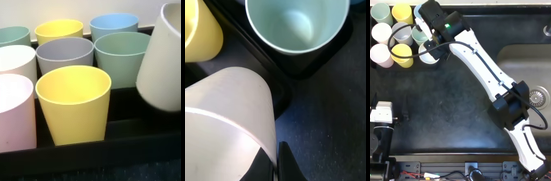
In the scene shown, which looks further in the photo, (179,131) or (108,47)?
(108,47)

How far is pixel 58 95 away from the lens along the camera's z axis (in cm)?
29.2

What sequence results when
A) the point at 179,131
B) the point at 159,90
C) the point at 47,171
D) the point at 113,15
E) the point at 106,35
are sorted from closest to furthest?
the point at 159,90, the point at 47,171, the point at 179,131, the point at 106,35, the point at 113,15

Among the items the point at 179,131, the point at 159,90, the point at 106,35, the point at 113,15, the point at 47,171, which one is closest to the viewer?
the point at 159,90

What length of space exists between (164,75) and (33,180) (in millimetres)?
167

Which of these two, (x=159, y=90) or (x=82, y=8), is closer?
(x=159, y=90)

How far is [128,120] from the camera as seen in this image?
340 mm

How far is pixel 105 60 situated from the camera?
1.054ft

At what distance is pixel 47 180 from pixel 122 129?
11.1cm

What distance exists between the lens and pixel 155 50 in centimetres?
23.0

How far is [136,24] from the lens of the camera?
39.6 cm

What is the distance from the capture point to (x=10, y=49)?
35.0 cm

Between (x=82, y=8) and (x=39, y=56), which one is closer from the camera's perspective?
(x=39, y=56)

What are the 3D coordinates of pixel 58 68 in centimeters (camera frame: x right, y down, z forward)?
(-3.5, -2.4, 28.6)

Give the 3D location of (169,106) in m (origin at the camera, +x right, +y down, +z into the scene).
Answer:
(0.072, 0.015, 0.258)

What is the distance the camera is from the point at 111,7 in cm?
46.6

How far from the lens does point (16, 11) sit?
44.3 centimetres

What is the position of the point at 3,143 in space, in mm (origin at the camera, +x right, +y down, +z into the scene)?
(-85, 52, 251)

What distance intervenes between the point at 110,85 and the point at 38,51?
0.13 meters

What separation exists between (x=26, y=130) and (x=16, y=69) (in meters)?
0.09

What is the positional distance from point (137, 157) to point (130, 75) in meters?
0.10

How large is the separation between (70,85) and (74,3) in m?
0.21

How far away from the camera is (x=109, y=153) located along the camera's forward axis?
26.7cm
